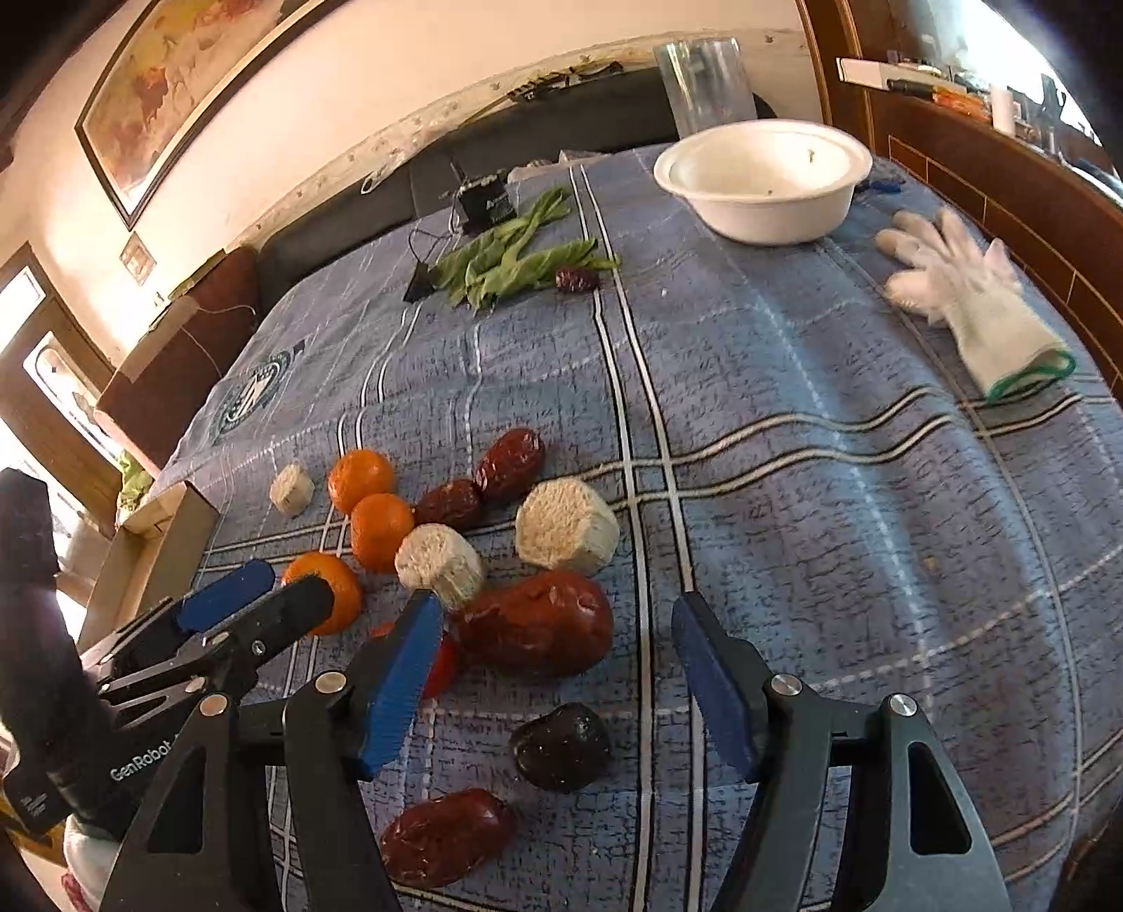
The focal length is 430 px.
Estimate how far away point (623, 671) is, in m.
0.118
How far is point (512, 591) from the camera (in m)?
0.119
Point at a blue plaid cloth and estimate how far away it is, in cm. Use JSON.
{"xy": [808, 421], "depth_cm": 13.5}
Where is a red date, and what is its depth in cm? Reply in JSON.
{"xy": [537, 621], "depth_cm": 11.0}
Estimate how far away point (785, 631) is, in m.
0.107
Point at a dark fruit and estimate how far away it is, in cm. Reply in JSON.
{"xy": [562, 748], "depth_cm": 9.5}
